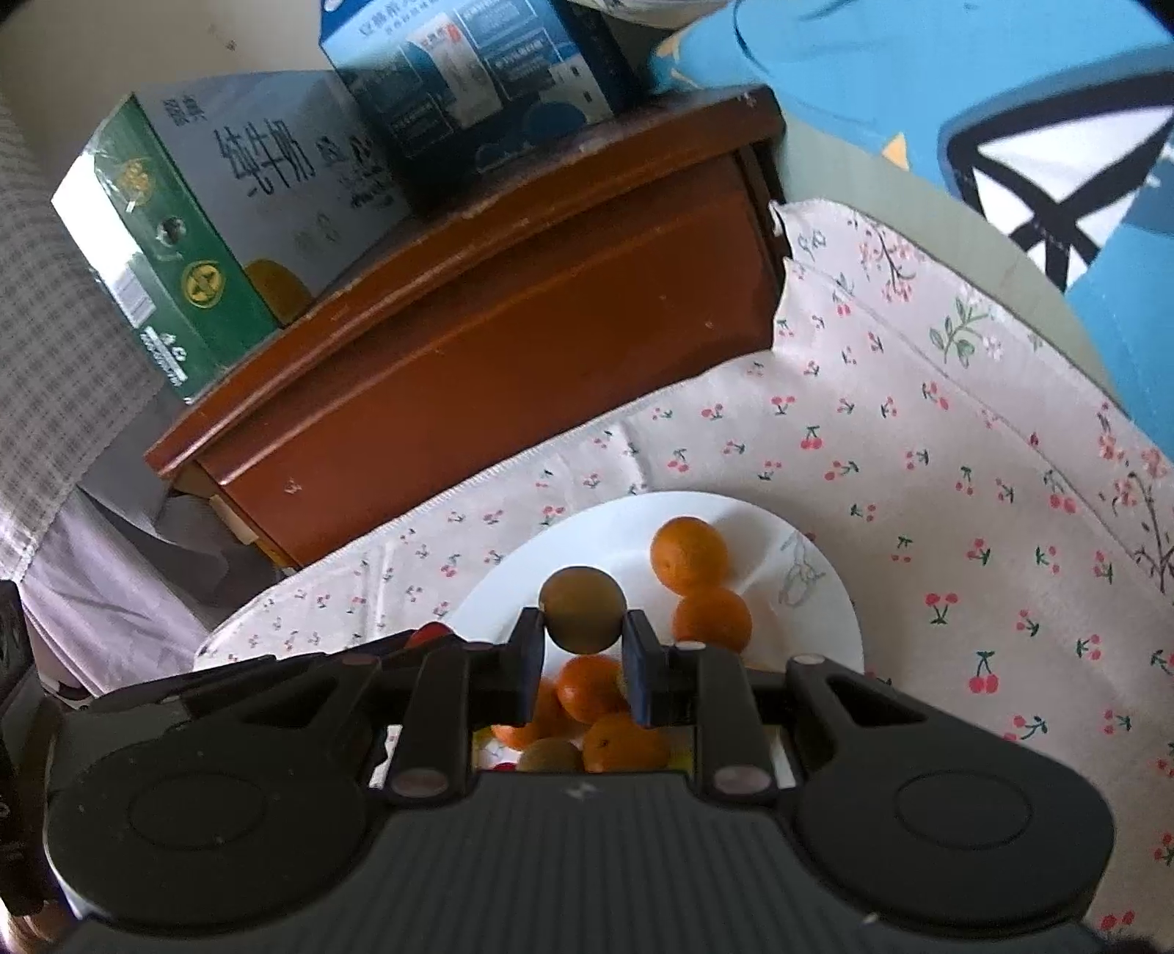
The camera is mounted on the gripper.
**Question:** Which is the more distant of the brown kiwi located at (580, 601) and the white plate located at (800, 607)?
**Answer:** the white plate

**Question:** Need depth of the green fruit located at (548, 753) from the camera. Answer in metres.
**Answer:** approx. 0.188m

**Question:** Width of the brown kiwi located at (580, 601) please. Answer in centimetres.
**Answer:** approx. 2.2cm

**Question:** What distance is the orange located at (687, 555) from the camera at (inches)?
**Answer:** approx. 8.8in

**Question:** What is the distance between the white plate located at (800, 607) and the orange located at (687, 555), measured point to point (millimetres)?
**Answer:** approx. 52mm

